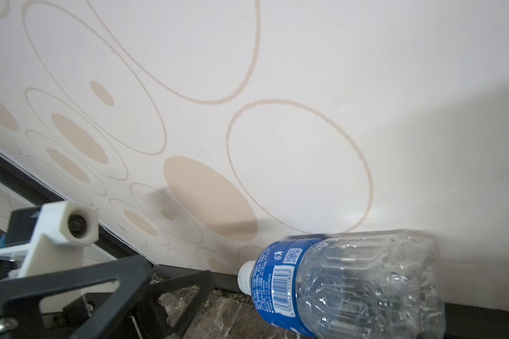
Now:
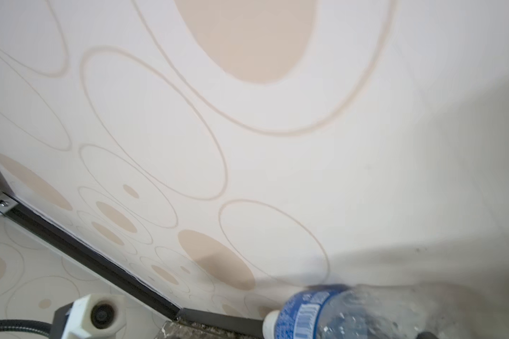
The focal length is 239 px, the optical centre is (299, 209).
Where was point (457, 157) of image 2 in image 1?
out of view
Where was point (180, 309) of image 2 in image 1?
[155, 265]
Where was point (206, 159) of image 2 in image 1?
[229, 19]
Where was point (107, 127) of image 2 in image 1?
out of view
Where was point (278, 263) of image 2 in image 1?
[297, 203]
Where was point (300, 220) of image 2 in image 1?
[353, 133]
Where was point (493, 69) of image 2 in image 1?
out of view
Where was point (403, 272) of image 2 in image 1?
[482, 210]
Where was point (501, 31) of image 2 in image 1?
out of view
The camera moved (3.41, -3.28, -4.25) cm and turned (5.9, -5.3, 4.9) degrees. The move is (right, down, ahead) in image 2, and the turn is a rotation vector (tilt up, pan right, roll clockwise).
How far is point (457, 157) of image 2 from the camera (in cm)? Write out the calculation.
Same point in image 1: out of view, so can't triangulate
Depth ≈ 9.0 cm
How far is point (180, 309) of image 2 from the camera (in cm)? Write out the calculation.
Same point in image 1: (155, 265)
Lens distortion: small, but non-square pixels can throw off triangulation
Depth ≈ 59.9 cm
